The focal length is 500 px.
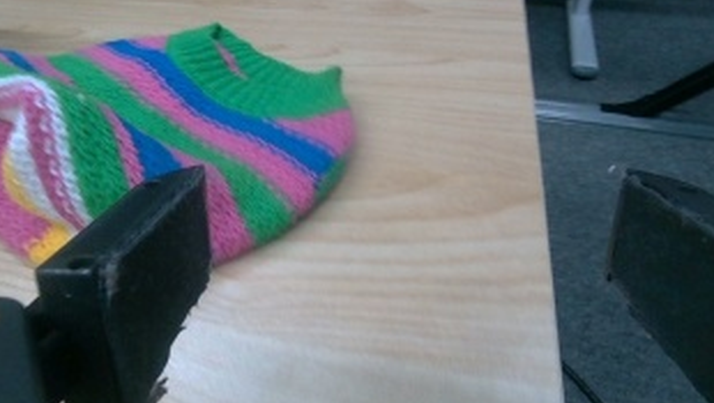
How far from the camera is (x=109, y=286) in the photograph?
0.06 m

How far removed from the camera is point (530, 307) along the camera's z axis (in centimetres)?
16.5

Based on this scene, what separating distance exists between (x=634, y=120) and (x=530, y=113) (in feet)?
4.07

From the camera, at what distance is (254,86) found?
235 mm

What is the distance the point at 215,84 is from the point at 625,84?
1.47 m

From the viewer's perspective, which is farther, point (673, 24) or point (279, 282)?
point (673, 24)

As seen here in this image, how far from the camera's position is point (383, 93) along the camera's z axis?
256 millimetres

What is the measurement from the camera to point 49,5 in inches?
13.51

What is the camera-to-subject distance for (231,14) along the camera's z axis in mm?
326

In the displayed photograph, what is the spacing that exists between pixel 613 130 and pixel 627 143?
58mm

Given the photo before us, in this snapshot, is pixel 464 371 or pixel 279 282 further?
pixel 279 282

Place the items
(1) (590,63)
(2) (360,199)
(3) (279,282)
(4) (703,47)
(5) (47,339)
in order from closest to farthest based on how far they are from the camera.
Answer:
1. (5) (47,339)
2. (3) (279,282)
3. (2) (360,199)
4. (1) (590,63)
5. (4) (703,47)

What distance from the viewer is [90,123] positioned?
158mm

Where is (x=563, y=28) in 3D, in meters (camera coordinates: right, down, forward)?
(0.700, -0.587, 1.662)

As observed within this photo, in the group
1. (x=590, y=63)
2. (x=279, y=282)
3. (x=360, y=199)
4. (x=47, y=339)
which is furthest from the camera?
(x=590, y=63)

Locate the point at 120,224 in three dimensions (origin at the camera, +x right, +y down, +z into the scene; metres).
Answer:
(-0.034, 0.003, 0.073)

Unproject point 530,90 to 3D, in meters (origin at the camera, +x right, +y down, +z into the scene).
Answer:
(0.090, -0.057, 0.256)

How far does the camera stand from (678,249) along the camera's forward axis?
0.08m

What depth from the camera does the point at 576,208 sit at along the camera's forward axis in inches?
42.49

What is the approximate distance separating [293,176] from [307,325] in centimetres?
5.7

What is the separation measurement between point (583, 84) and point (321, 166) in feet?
4.68

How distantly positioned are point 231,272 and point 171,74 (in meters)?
0.11

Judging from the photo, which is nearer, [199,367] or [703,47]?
[199,367]
